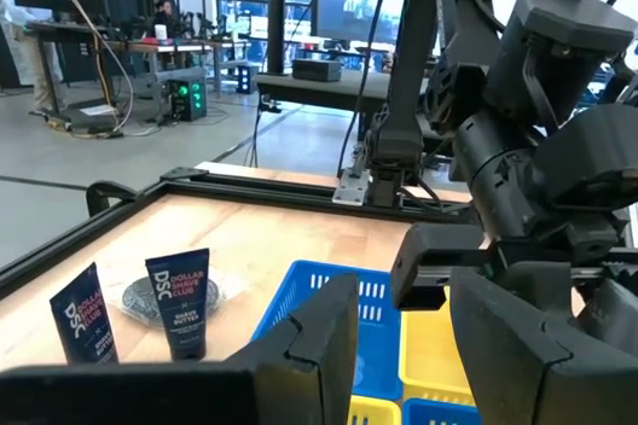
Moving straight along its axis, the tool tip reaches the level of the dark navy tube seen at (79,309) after 12.6 centimetres.
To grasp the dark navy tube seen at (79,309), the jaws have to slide left.
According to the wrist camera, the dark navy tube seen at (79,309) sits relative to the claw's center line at 9.6 centimetres down.
